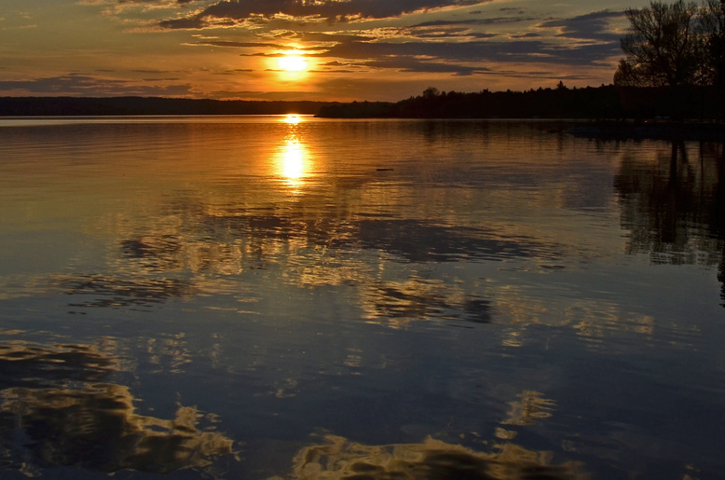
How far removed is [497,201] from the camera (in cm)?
2633

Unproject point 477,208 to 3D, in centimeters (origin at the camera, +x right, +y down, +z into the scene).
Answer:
(342, -94, 2450)

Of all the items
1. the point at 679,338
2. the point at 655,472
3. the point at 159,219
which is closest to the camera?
the point at 655,472

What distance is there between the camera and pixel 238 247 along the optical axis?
1742cm

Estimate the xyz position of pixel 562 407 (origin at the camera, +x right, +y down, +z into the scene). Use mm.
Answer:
(1933, 1598, 8130)

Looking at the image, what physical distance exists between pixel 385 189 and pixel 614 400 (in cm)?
2253

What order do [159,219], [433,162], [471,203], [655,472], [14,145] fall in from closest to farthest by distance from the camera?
[655,472], [159,219], [471,203], [433,162], [14,145]

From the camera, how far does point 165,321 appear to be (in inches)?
454

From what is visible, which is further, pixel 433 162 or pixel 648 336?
pixel 433 162

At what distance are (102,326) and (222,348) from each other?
203cm

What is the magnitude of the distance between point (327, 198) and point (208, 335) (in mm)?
16528

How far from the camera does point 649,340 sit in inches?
408

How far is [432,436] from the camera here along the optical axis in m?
7.48

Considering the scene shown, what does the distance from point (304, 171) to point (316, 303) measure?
2860cm

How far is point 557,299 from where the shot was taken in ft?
41.2

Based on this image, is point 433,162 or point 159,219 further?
point 433,162

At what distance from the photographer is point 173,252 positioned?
1693 cm

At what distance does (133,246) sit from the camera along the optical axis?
17600 millimetres

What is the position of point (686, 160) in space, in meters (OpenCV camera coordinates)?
(21.55, -5.20, 53.73)

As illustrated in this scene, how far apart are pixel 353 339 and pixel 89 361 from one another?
2997mm

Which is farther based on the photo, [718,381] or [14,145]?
[14,145]

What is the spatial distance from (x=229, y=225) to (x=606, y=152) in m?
50.9

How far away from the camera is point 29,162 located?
4294cm
